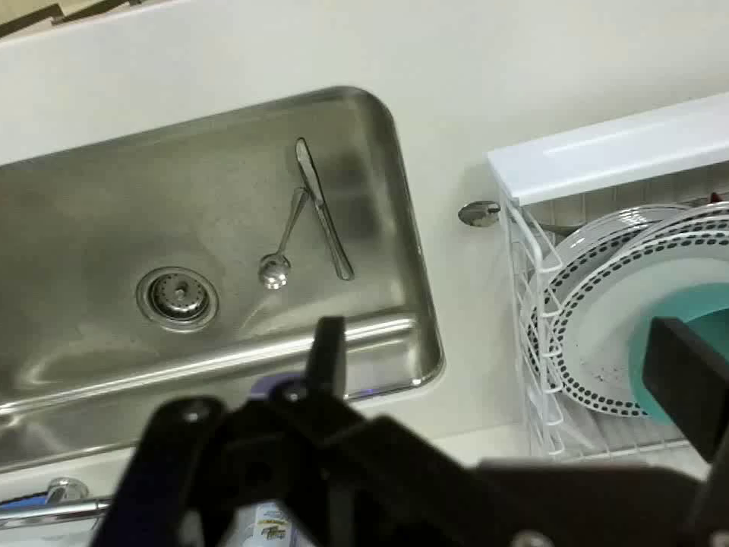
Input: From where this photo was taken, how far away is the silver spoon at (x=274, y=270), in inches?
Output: 31.2 in.
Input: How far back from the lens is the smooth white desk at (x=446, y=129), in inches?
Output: 21.3 in.
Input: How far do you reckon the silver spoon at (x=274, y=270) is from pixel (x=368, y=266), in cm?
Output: 13.3 cm.
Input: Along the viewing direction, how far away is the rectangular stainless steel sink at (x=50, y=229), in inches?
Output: 29.3 in.
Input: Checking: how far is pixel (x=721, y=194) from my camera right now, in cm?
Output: 58.9 cm.
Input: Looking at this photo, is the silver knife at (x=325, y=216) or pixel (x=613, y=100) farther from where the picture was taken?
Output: The silver knife at (x=325, y=216).
